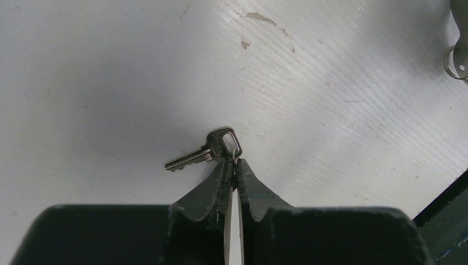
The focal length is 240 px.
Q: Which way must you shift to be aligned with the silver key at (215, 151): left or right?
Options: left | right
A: left
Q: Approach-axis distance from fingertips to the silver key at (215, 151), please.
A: 13 mm
